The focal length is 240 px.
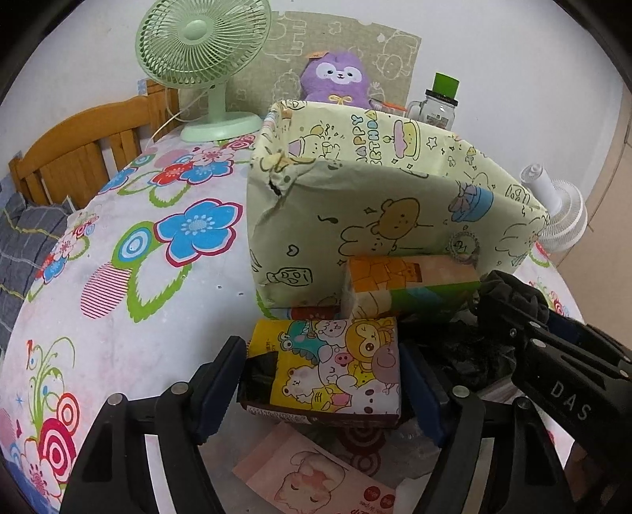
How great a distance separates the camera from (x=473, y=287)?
0.11 m

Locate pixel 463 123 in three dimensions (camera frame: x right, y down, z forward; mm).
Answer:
(401, -422, 484)

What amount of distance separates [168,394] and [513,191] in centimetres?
24.4

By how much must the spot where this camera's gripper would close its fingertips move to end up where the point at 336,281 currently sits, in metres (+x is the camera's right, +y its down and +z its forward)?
(0.010, -0.032, -0.001)

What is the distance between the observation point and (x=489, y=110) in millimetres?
435

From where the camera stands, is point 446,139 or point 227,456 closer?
point 227,456

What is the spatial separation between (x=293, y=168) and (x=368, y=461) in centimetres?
14.2

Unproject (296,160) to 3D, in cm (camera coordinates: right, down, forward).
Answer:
(-0.8, -4.2, 8.0)

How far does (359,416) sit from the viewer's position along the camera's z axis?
8.6 cm

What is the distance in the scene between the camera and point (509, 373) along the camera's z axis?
0.361ft

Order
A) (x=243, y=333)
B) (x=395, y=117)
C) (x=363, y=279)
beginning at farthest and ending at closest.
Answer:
(x=395, y=117) → (x=243, y=333) → (x=363, y=279)

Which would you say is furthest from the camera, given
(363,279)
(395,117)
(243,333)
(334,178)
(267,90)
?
(267,90)

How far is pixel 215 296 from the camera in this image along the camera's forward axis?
0.509 feet

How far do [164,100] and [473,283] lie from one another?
65.1 centimetres

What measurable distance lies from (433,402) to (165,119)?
2.196 ft

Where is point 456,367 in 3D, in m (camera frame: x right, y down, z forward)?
(0.071, 0.047, 0.104)

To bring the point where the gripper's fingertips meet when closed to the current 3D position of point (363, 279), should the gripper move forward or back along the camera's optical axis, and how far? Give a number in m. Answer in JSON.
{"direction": "back", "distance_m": 0.022}

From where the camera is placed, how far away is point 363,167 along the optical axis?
0.269 feet

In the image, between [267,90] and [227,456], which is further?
[267,90]

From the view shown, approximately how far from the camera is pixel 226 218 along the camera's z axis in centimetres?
21.0

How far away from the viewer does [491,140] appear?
50.8cm

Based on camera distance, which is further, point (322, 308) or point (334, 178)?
point (322, 308)

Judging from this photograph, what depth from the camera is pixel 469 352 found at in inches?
4.39

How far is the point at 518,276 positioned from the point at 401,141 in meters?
0.20

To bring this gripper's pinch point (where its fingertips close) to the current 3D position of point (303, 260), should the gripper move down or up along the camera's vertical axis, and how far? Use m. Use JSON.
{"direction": "up", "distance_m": 0.042}

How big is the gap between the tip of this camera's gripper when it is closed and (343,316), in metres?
0.02

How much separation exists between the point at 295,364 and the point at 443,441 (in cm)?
6.9
